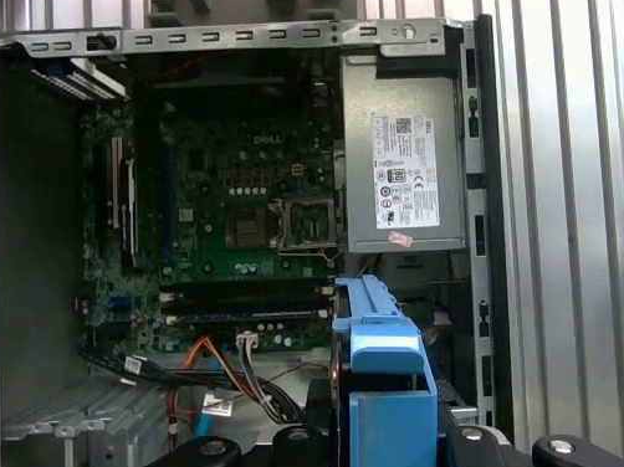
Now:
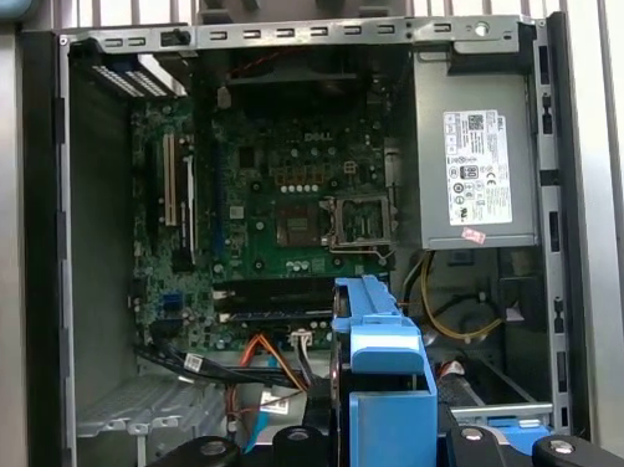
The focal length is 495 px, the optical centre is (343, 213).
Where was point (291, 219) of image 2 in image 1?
[240, 221]
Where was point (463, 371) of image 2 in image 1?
hidden
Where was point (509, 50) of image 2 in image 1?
[435, 53]
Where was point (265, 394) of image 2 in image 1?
[208, 396]
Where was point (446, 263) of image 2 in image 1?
[395, 266]
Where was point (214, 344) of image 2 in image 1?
[163, 346]
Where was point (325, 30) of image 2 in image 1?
[250, 34]
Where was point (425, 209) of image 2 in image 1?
[352, 212]
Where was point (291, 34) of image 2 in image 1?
[216, 38]
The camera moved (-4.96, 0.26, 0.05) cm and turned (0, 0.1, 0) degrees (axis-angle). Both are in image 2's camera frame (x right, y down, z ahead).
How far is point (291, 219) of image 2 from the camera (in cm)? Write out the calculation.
Match in image 1: (240, 221)
Lens distortion: small
With the camera's turn undone = (240, 221) rotated by (0, -0.1, 0) degrees = (239, 221)
Disparity in x = 239 - 291 = -52 px
Pixels from centre = 239 - 343 = -104 px
Depth = (focal length * move right - pixels from centre * move ahead) / disparity = (495 * (-4.96) - (-104) * 0.05) / (-52) = (-2455.2 - (-5.2)) / (-52) = -2450 / (-52) = 47.1 cm
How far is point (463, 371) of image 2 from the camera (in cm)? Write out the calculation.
Match in image 1: hidden, so can't triangulate
Depth by eye: about 40.9 cm
